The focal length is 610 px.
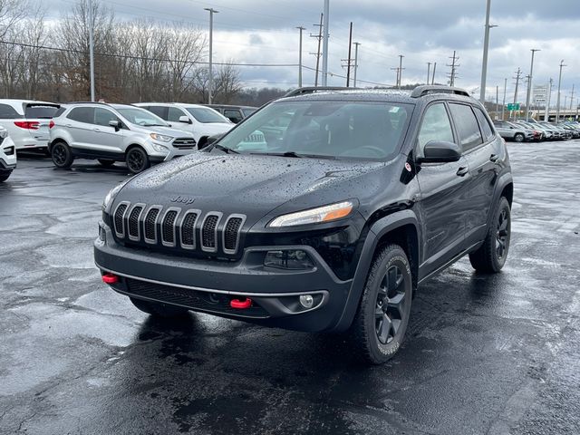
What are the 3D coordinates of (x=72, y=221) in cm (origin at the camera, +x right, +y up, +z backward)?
(-310, -6, -865)

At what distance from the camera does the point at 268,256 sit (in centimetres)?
340

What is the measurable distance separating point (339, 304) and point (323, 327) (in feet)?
0.54

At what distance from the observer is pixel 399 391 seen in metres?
3.61

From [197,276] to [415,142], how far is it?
1951 millimetres

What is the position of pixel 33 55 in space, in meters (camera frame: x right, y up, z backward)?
(-21.15, 13.31, -50.09)

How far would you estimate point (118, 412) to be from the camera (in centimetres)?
328

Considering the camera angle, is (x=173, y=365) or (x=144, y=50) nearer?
(x=173, y=365)

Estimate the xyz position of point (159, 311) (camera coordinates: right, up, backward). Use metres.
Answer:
(-0.99, -0.71, -4.63)

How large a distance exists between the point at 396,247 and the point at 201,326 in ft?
5.35

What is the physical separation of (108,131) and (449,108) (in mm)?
11718

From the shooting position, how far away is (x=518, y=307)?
5.28 m

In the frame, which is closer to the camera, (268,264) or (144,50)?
(268,264)

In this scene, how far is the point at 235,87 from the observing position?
2746 inches

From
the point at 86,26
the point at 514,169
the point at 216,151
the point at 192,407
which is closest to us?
the point at 192,407

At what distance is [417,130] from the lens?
4496mm

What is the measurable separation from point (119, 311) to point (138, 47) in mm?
58862

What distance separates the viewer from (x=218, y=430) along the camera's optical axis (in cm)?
311

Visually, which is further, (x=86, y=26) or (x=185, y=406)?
(x=86, y=26)

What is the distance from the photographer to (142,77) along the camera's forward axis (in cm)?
5969

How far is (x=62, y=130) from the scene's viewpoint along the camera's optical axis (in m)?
16.0

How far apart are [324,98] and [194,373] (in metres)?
2.58

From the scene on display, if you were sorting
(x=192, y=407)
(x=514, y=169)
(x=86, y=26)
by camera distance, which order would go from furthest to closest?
(x=86, y=26), (x=514, y=169), (x=192, y=407)
